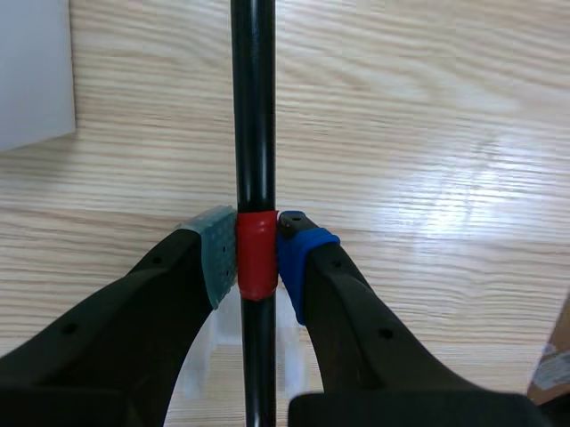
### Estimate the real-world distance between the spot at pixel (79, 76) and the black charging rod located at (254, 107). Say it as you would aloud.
twelve centimetres

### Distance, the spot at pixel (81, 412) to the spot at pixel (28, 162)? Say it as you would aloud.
eighteen centimetres

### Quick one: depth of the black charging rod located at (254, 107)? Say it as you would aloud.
ten centimetres

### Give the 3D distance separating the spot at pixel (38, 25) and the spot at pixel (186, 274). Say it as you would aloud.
fourteen centimetres

